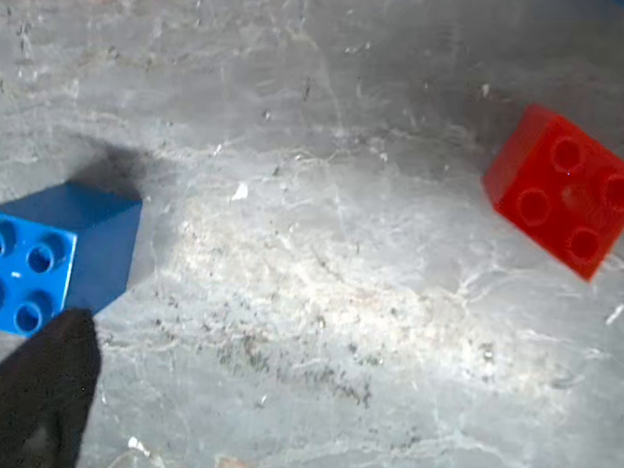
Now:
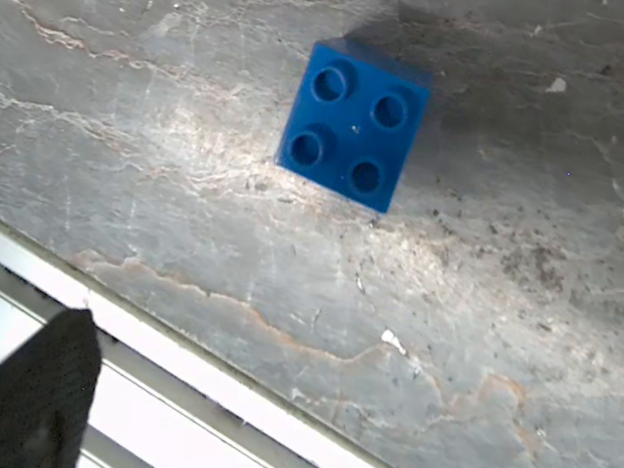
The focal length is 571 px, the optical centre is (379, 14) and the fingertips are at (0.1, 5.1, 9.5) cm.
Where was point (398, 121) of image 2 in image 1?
[47, 265]
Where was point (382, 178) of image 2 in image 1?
[41, 317]
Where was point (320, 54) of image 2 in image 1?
out of view
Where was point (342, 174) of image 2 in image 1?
[11, 319]
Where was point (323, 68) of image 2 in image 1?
out of view
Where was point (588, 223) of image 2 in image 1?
[281, 306]
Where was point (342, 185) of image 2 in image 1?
[13, 328]
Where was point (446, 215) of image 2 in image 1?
[167, 322]
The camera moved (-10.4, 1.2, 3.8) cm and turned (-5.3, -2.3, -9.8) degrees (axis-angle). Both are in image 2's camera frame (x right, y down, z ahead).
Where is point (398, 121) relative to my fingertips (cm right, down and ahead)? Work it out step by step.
In image 1: (47, 265)
Lens distortion: small
Corrected for the turn = (47, 265) rotated by (5.3, 2.3, 9.8) degrees = (55, 145)
Shift in x = 55 - 398 = -343 px
Pixels from centre = 55 - 379 = -324 px
Depth = (focal length × move right - pixels from centre × move ahead) / shift = (571 × (-10.4) - (-324) × 3.8) / (-343) = (-5938.4 - (-1231.2)) / (-343) = -4707.2 / (-343) = 13.7 cm
Right of the camera ≈ 0.4 cm
Down from the camera ≈ 2.4 cm
From the fingertips = (right, down, depth) - fingertips = (0.4, 2.4, 13.7) - (0.1, 5.1, 9.5) = (0.3, -2.7, 4.2) cm
Between the fingers? no
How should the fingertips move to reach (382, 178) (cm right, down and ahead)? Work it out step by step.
In image 1: (41, 317)
Lens distortion: small
Corrected for the turn = (41, 317) rotated by (5.3, 2.3, 9.8) degrees = (44, 191)
Shift in x = 44 - 382 = -338 px
Pixels from centre = 44 - 379 = -335 px
Depth = (focal length × move right - pixels from centre × move ahead) / shift = (571 × (-10.4) - (-335) × 3.8) / (-338) = (-5938.4 - (-1273)) / (-338) = -4665.4 / (-338) = 13.8 cm
Right of the camera ≈ 0.1 cm
Down from the camera ≈ 3.7 cm
From the fingertips = (right, down, depth) - fingertips = (0.1, 3.7, 13.8) - (0.1, 5.1, 9.5) = (0.0, -1.4, 4.3) cm
Between the fingers? no
